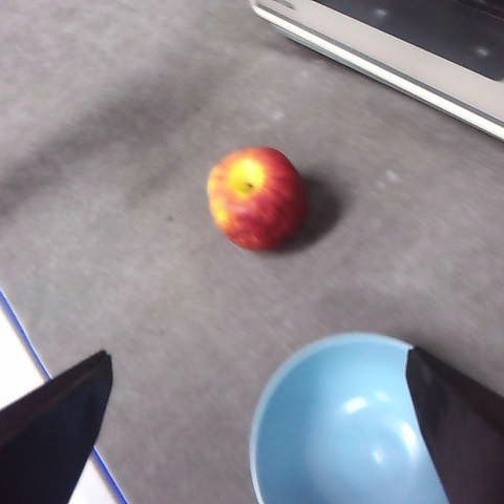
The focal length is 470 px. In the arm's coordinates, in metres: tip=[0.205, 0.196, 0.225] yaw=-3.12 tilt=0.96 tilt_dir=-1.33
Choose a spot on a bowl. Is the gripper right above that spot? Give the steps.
Bowl: pixel (345, 421)
Spot straight below the gripper: (353, 467)
Offset right in the picture ≈ -0.002 m
Offset up in the picture ≈ 0.025 m
Picture right, in the arm's axes = (cos(yaw), sin(yaw)) = (cos(-3.12), sin(-3.12)) = (-1.000, -0.022)
Picture up, in the arm's axes = (-sin(yaw), cos(yaw)) = (0.022, -1.000)
Move = offset right × picture right + offset up × picture up = -0.002 × (-1.000, -0.022) + 0.025 × (0.022, -1.000) = (0.003, -0.025) m
New position = tip + move = (0.205, 0.196) + (0.003, -0.025) = (0.208, 0.171) m
Length of the move = √(0.003² + (-0.025)²) = 0.025 m
Lined up (within 0.02 m)? 0.025 ≥ 0.02, so no
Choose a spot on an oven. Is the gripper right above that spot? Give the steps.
Oven: pixel (461, 54)
Spot straight below the gripper: (353, 467)
Offset right in the picture ≈ 0.103 m
Offset up in the picture ≈ 0.235 m
Picture right, in the arm's axes = (cos(yaw), sin(yaw)) = (cos(-3.12), sin(-3.12)) = (-1.000, -0.022)
Picture up, in the arm's axes = (-sin(yaw), cos(yaw)) = (0.022, -1.000)
Move = offset right × picture right + offset up × picture up = 0.103 × (-1.000, -0.022) + 0.235 × (0.022, -1.000) = (-0.098, -0.237) m
New position = tip + move = (0.205, 0.196) + (-0.098, -0.237) = (0.107, -0.041) m
Length of the move = √((-0.098)² + (-0.237)²) = 0.256 m
Lined up (within 0.02 m)? 0.256 ≥ 0.02, so no
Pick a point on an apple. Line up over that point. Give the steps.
Apple: pixel (256, 198)
Spot straight below the gripper: (353, 467)
Offset right in the picture ≈ -0.043 m
Offset up in the picture ≈ 0.162 m
Picture right, in the arm's axes = (cos(yaw), sin(yaw)) = (cos(-3.12), sin(-3.12)) = (-1.000, -0.022)
Picture up, in the arm's axes = (-sin(yaw), cos(yaw)) = (0.022, -1.000)
Move = offset right × picture right + offset up × picture up = -0.043 × (-1.000, -0.022) + 0.162 × (0.022, -1.000) = (0.047, -0.161) m
New position = tip + move = (0.205, 0.196) + (0.047, -0.161) = (0.252, 0.035) m
Length of the move = √(0.047² + (-0.161)²) = 0.168 m
Lined up before the move (within 0.02 m)? 0.168 ≥ 0.02, so no
